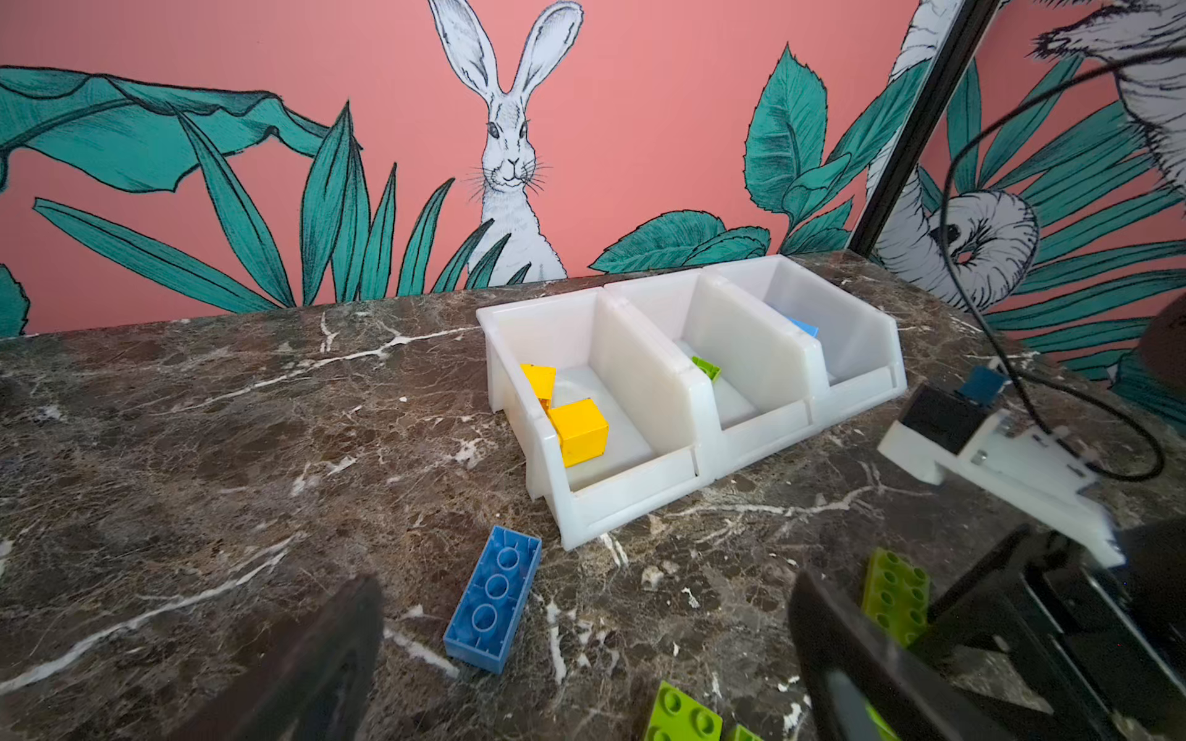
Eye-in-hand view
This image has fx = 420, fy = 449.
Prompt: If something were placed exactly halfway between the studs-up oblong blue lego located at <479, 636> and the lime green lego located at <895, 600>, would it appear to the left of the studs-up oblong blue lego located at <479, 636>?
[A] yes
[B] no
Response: B

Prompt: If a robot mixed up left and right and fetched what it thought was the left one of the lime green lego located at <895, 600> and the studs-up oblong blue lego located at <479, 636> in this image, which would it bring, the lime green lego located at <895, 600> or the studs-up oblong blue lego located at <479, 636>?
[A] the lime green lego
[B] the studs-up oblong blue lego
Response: A

